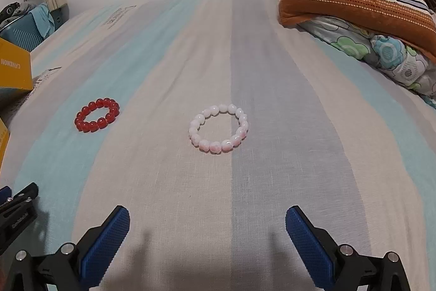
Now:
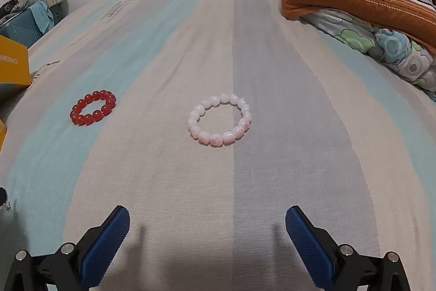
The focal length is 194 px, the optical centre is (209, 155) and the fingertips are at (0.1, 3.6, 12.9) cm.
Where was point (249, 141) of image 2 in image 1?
[247, 148]
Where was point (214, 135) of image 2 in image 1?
[213, 143]
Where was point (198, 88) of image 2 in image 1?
[198, 97]
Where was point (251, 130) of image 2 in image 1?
[248, 138]
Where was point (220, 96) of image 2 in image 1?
[219, 106]
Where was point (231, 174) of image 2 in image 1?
[230, 179]
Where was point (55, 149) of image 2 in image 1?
[61, 155]
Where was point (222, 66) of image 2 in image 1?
[221, 75]
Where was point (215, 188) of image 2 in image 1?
[215, 193]
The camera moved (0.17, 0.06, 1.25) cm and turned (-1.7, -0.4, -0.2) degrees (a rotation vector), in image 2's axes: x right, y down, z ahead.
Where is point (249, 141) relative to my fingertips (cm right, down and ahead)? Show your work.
Match in image 1: (247, 148)
Lens distortion: small
Without the rotation = (247, 148) rotated by (1.7, 0.4, 0.2) degrees = (249, 142)
Parallax in y = 142 − 141 = 1 px, too small to triangulate
Depth ≈ 19.2 cm
Right of the camera = (x − centre x) × depth / focal length = (249 − 209) × 19.2 / 194 = 4.0 cm
Down from the camera = (y − centre y) × depth / focal length = (141 − 155) × 19.2 / 194 = -1.4 cm
Offset = (right, down, depth) − fingertips = (4.0, -1.4, 19.2) − (0.1, 3.6, 12.9) = (3.9, -5.0, 6.3) cm
If I closed now, would that point be between the fingertips? no
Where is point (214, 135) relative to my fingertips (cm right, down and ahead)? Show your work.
Match in image 1: (213, 143)
Lens distortion: small
Without the rotation = (213, 143) rotated by (1.7, 0.4, 0.2) degrees = (214, 137)
Parallax in y = 137 − 135 = 2 px, too small to triangulate
Depth ≈ 18.5 cm
Right of the camera = (x − centre x) × depth / focal length = (214 − 209) × 18.5 / 194 = 0.5 cm
Down from the camera = (y − centre y) × depth / focal length = (135 − 155) × 18.5 / 194 = -1.9 cm
Offset = (right, down, depth) − fingertips = (0.5, -1.9, 18.5) − (0.1, 3.6, 12.9) = (0.4, -5.5, 5.6) cm
If I closed now, would that point be between the fingertips? no
